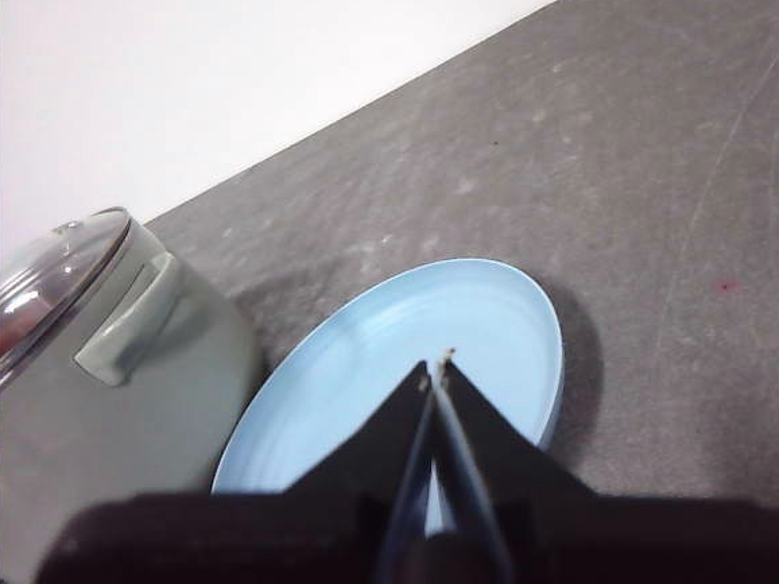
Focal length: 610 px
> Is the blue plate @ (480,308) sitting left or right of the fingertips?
right
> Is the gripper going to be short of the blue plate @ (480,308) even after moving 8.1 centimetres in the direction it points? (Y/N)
Y.
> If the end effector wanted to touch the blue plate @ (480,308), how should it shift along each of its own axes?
2.6 centimetres to the right, 7.8 centimetres down and 19.4 centimetres forward.
